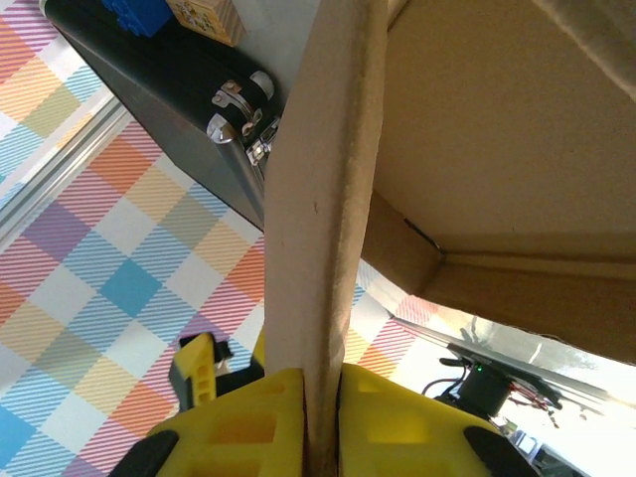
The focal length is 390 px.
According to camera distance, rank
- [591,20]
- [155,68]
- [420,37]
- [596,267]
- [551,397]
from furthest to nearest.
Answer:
[551,397], [155,68], [596,267], [420,37], [591,20]

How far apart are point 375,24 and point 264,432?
0.074 meters

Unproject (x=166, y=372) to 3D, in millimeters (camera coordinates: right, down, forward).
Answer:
(-297, 267, 785)

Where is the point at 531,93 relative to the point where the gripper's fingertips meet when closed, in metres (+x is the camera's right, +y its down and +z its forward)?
(0.083, -0.092, 0.058)

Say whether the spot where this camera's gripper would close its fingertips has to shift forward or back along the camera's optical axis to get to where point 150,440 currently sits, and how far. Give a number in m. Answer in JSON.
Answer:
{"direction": "back", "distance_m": 0.032}

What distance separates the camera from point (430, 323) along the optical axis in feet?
2.157

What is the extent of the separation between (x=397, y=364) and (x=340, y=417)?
899mm

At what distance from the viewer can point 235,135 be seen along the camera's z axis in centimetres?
28.3

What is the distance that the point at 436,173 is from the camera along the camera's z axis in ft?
0.793

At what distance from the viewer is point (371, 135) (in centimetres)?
7.1

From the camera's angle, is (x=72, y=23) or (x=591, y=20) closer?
(x=591, y=20)

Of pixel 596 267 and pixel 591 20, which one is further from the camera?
pixel 596 267

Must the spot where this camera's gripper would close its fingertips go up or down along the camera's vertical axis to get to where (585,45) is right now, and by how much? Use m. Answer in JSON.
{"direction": "up", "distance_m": 0.092}

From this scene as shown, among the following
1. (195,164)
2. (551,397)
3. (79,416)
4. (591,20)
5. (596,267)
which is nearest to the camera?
(591,20)

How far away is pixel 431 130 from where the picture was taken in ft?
0.684

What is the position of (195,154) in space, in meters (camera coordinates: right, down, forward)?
(-0.115, -0.083, 0.380)

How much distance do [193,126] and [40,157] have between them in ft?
1.861

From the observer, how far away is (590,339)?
21.3cm

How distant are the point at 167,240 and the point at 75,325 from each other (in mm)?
236

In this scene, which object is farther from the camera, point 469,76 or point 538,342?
point 538,342

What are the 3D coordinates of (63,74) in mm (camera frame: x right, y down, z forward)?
(-375, -248, 579)

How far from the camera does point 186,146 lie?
377mm

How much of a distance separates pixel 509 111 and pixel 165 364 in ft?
2.595

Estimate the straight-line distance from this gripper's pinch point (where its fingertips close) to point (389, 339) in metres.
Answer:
0.853

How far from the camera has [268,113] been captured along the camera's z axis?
30.3 cm

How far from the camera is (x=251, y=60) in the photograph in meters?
0.291

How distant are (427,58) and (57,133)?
72.3cm
